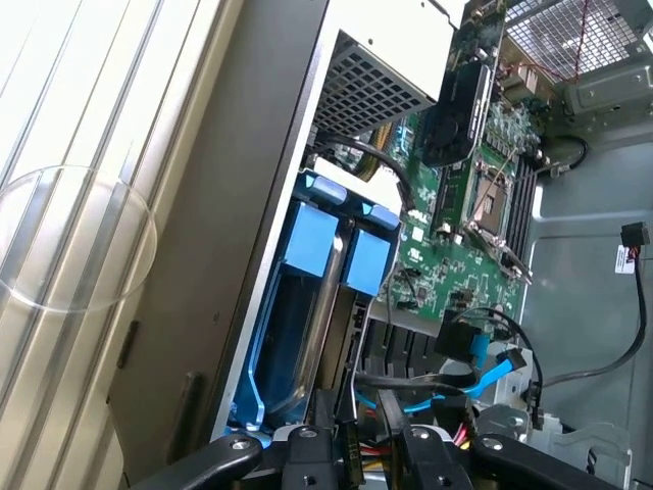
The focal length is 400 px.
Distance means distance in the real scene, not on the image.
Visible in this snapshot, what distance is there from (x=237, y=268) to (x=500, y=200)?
0.40 meters

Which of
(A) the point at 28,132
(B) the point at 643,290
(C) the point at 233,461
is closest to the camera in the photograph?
(C) the point at 233,461

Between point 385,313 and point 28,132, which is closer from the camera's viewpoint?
point 28,132

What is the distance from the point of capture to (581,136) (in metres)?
0.48

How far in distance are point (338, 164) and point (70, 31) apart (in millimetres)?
196

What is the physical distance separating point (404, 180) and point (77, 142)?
0.712 ft

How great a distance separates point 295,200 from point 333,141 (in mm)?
94

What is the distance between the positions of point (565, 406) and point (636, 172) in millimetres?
257

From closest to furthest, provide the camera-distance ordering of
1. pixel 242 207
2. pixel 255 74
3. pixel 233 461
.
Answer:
pixel 233 461 → pixel 242 207 → pixel 255 74

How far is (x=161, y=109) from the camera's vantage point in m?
0.29

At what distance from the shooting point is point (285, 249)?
0.521 ft

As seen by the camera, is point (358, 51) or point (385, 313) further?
point (385, 313)

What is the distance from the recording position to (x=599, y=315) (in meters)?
0.41

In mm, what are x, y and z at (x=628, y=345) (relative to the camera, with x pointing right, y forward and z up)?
(287, 377, -91)

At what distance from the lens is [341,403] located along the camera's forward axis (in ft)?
0.58

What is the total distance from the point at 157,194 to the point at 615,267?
0.44 metres

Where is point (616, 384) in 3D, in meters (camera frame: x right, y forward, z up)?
(0.274, 0.374, -0.127)

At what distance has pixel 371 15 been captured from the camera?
0.17 metres

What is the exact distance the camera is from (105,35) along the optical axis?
0.879ft

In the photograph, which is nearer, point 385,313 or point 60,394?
point 60,394

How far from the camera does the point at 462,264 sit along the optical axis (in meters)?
0.43

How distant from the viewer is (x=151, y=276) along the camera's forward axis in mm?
269

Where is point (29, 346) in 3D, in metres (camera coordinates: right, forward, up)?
(-0.180, 0.241, -0.059)
